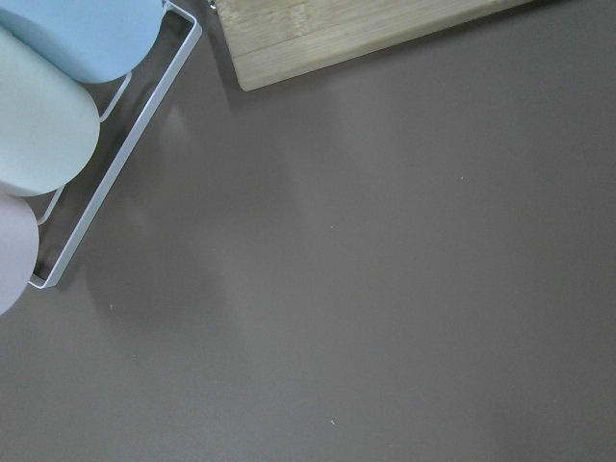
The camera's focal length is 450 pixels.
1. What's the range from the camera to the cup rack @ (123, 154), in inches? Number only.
13.0
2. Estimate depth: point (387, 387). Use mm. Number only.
329
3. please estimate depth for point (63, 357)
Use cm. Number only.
34.3
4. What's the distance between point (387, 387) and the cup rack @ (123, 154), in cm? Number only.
25.9
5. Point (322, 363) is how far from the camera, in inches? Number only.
13.0
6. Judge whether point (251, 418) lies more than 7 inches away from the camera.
yes
